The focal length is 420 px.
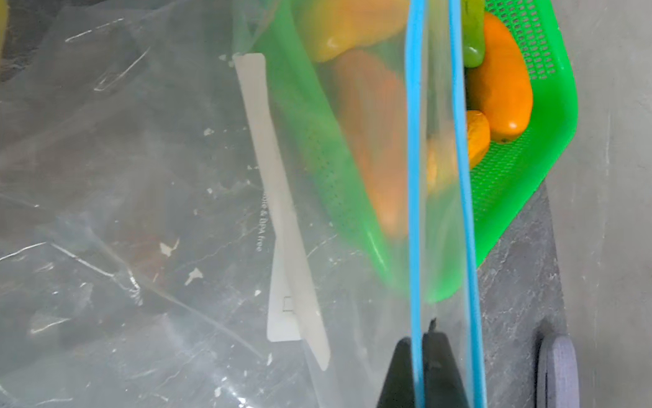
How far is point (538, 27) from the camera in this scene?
0.441 m

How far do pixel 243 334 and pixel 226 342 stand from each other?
0.010 meters

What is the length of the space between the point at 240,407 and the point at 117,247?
0.423ft

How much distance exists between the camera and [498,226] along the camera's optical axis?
1.148 ft

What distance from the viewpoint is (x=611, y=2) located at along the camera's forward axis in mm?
520

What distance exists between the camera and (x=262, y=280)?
1.076 ft

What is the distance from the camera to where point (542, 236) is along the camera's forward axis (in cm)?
56.3

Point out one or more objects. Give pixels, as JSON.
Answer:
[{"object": "blue zipper strip", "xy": [417, 95]}]

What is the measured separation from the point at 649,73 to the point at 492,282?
1.208 ft

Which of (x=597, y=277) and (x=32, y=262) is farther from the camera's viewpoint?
(x=597, y=277)

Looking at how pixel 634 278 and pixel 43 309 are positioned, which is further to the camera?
pixel 634 278

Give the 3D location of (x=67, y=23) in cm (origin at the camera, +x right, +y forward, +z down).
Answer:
(-14.9, 27.6, -10.3)

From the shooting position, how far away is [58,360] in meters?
0.281

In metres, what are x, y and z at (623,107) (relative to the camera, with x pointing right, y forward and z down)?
(0.446, 0.533, -0.131)

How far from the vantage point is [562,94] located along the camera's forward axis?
44.6 centimetres

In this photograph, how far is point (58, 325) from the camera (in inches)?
10.98

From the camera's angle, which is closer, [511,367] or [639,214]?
[511,367]

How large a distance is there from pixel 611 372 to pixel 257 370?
585 mm
